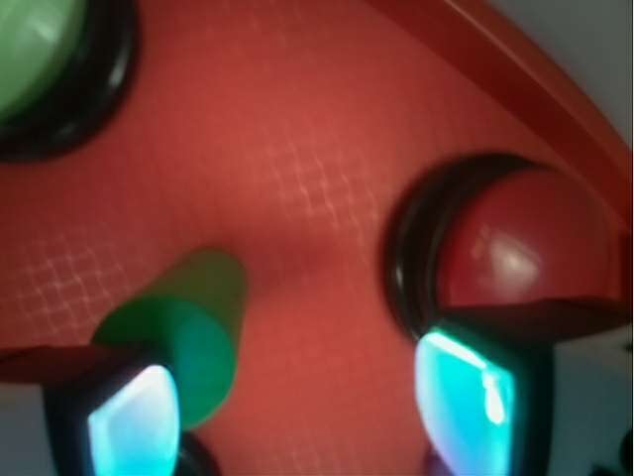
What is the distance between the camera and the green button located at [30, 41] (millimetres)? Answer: 73mm
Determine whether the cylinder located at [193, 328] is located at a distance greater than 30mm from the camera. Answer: Yes
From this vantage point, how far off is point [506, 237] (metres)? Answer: 0.100m
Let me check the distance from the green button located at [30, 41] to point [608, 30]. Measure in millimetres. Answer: 225mm
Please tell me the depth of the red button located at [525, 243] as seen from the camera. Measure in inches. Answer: 4.0in
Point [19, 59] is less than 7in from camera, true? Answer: Yes
